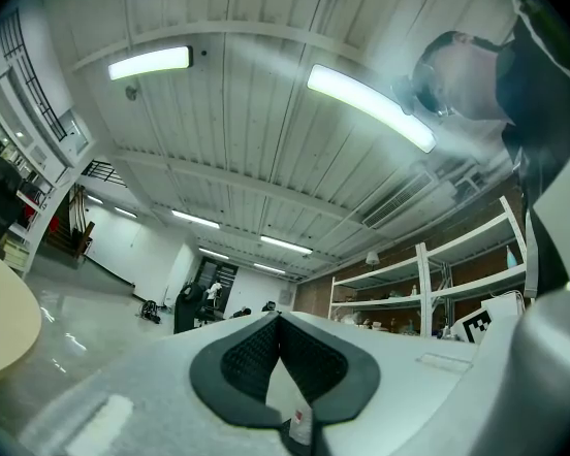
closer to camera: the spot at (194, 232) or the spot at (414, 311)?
spot at (414, 311)
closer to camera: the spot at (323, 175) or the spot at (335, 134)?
spot at (335, 134)
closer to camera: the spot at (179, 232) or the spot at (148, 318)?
spot at (148, 318)
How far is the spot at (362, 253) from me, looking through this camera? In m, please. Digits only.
3.44
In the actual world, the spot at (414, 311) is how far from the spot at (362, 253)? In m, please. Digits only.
1.84
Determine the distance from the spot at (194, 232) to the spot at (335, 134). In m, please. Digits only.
5.06
